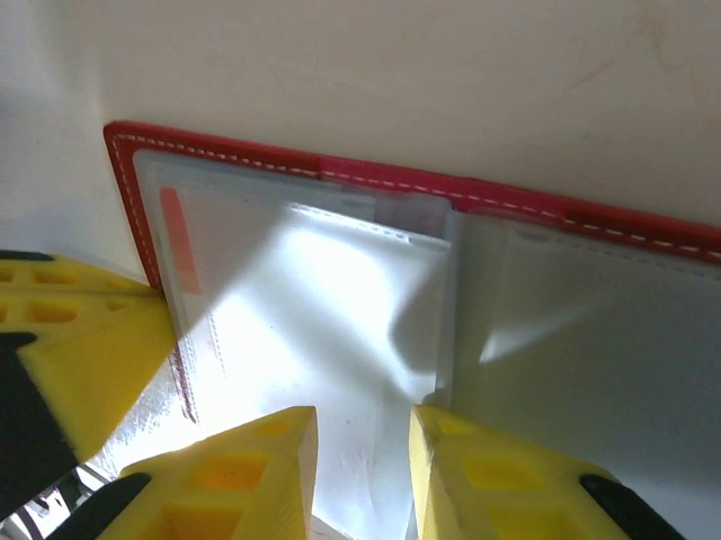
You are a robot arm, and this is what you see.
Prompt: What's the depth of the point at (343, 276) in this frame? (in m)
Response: 0.09

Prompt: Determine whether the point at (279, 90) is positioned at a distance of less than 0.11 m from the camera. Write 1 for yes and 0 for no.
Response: 1

